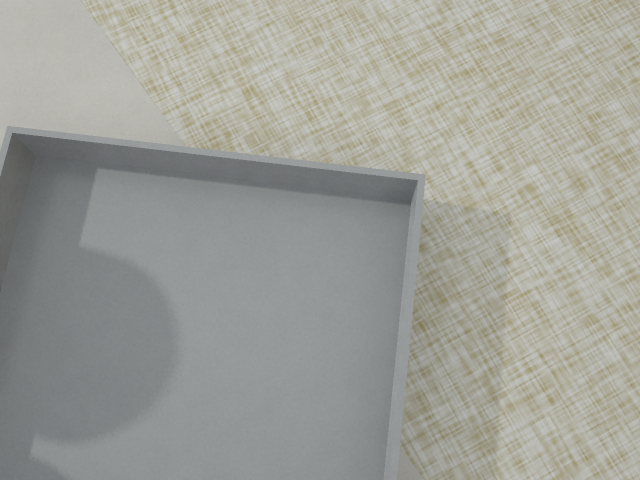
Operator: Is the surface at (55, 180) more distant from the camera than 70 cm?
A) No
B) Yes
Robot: A)
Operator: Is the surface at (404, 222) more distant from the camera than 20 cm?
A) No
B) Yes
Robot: B)
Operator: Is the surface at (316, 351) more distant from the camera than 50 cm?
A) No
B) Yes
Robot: A)
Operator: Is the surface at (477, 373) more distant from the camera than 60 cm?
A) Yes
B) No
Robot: B)
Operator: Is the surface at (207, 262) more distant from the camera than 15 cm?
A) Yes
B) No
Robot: A)
